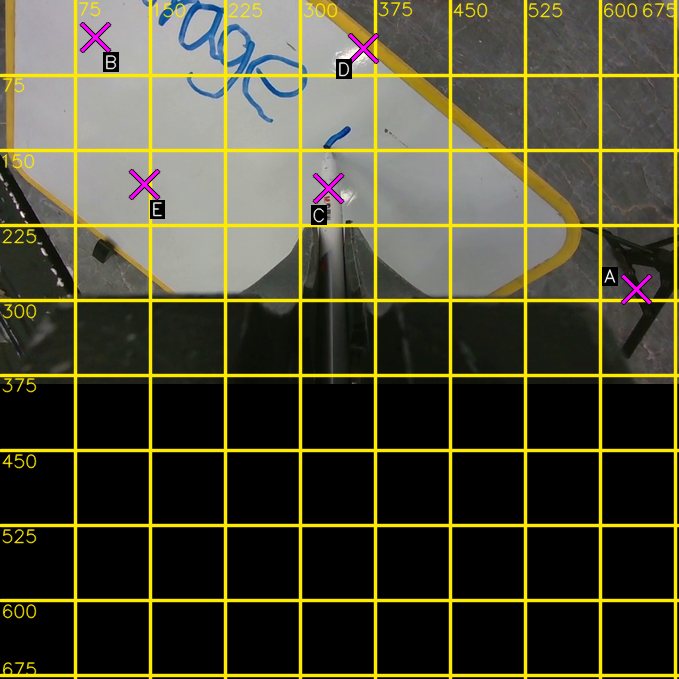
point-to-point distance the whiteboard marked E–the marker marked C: 7 in.
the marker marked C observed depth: 6 in.
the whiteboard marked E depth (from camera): 10 in.
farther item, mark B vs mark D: Mark B.
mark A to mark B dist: 20 in.
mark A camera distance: 14 in.
